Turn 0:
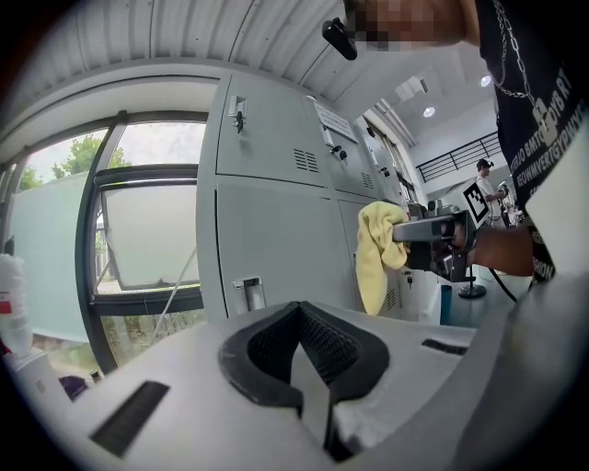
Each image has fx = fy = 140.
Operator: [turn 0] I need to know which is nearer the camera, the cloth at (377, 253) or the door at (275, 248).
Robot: The nearer one is the cloth.
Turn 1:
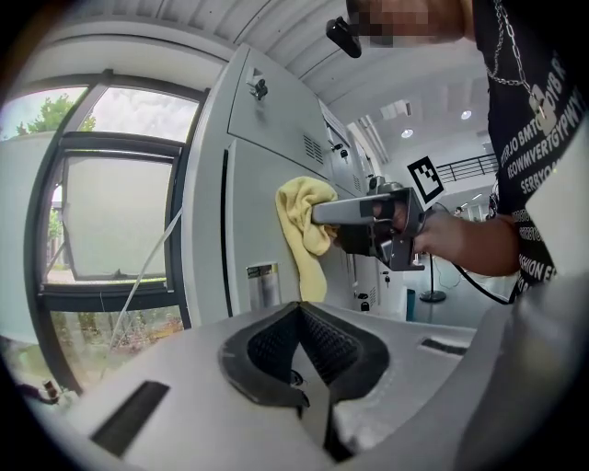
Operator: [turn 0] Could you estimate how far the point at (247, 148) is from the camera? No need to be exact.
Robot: The camera is 26 cm from the point at (247, 148).
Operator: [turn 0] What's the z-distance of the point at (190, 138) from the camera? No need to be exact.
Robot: It's roughly 88 cm from the lens.
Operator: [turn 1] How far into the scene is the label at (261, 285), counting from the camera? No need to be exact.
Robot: 14 cm or so.
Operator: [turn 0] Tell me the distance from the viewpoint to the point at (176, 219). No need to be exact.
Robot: 78 cm from the camera.
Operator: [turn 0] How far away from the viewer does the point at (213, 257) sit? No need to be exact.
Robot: About 19 cm from the camera.
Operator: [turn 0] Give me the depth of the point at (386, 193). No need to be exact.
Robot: 54 cm.
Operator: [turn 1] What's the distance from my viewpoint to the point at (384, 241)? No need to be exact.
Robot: Approximately 17 cm.
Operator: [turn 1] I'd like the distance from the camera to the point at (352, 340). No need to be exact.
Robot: It's about 5 cm away.
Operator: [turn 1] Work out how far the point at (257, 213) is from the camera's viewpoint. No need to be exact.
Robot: Roughly 16 cm.
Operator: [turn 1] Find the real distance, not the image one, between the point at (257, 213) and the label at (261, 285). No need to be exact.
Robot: 8 cm or so.
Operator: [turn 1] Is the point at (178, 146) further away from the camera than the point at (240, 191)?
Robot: yes
